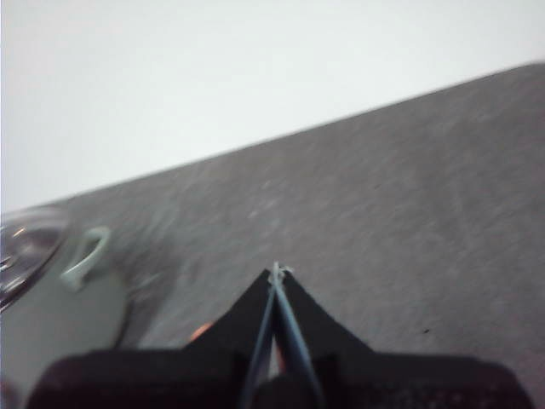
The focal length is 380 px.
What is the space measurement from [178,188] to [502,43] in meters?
0.64

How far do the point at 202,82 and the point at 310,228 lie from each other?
0.39 meters

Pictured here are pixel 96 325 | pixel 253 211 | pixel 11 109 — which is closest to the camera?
pixel 96 325

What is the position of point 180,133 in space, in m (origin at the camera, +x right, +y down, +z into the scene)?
(-0.201, -0.143, 0.787)

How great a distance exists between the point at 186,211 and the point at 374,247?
1.113ft

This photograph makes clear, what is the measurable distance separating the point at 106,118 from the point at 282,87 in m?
0.36

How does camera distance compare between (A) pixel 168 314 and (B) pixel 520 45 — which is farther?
(B) pixel 520 45

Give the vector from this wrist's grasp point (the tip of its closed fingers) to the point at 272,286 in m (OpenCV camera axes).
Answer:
(-0.003, -0.005, -0.011)

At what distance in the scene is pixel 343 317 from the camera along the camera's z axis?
368mm

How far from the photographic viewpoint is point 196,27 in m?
0.67

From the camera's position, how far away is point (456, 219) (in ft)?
1.41

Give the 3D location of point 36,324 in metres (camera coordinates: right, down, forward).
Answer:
(-0.212, 0.106, 0.336)

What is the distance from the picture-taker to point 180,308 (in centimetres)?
45.3

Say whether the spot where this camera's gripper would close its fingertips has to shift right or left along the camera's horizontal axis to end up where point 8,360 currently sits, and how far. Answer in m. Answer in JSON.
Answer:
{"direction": "left", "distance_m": 0.228}

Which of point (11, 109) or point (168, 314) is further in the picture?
point (11, 109)

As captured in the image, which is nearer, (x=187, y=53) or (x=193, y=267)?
(x=193, y=267)

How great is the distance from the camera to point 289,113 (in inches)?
29.82

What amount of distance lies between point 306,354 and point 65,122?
84.4 centimetres

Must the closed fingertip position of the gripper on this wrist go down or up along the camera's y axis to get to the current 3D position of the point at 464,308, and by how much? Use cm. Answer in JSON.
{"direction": "down", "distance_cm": 6.2}

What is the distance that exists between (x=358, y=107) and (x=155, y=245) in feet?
1.49

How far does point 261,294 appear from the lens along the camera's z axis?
10.7cm

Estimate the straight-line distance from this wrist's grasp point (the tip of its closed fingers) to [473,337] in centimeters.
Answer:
25.8

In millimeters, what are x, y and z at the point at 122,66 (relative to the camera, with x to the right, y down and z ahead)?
(-289, -253, 710)

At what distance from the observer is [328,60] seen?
697 mm

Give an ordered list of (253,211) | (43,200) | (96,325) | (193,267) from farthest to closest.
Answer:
(43,200)
(253,211)
(193,267)
(96,325)

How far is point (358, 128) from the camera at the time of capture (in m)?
0.70

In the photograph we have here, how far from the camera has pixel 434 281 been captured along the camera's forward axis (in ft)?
1.21
